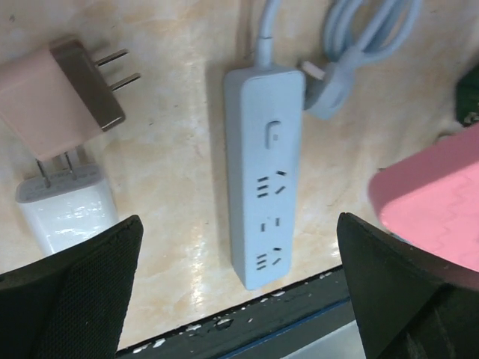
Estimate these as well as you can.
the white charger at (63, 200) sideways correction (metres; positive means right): -0.089
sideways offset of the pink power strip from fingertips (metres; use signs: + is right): 0.118
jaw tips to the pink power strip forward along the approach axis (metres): 0.023
